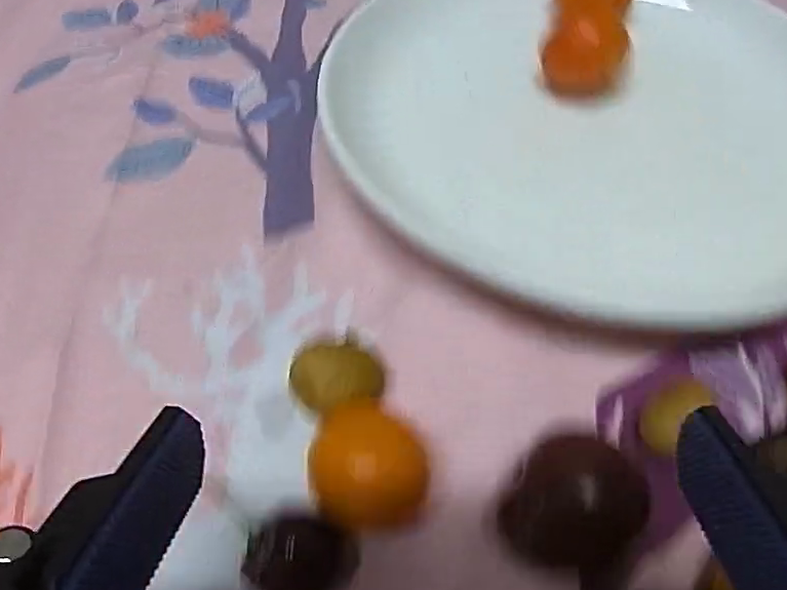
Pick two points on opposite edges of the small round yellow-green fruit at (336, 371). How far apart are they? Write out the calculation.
Actual size ≈ 2.8 cm
Endpoints: (290, 385), (379, 360)
Size in pixels = √((379 − 290)² + (385 − 360)²) = 92 px
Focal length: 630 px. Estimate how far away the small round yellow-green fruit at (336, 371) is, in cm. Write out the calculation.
Depth = focal length × actual size / size in pixels = 630 × 2.8 / 92 = 19.2 cm
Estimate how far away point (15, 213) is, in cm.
24.8
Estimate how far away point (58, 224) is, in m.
0.244
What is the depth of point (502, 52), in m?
0.309
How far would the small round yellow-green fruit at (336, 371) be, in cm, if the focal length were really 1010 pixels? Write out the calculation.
Depth = focal length × actual size / size in pixels = 1010 × 2.8 / 92 = 30.7 cm
